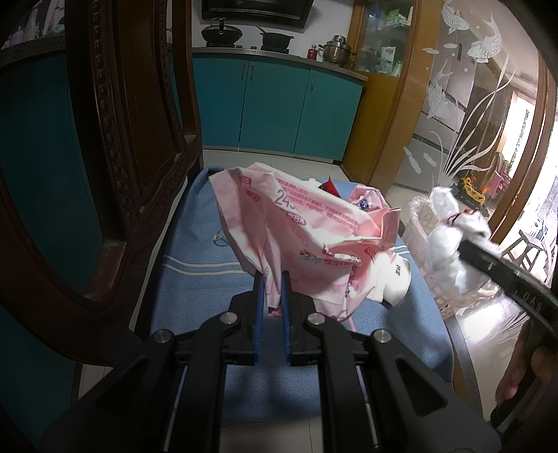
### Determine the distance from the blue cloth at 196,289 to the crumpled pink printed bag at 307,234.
0.179 meters.

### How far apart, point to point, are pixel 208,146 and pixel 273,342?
1.538 meters.

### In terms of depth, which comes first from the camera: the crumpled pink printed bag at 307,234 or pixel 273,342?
The crumpled pink printed bag at 307,234.

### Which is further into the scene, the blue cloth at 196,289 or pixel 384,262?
The blue cloth at 196,289.

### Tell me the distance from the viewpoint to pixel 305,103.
1.314 meters.

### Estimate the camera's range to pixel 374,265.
0.140 meters.

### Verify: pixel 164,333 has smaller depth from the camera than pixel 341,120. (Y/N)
Y.

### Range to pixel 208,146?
1.480 meters.

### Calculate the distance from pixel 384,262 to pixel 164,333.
0.149 meters.

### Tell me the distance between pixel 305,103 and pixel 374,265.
1.477 meters.

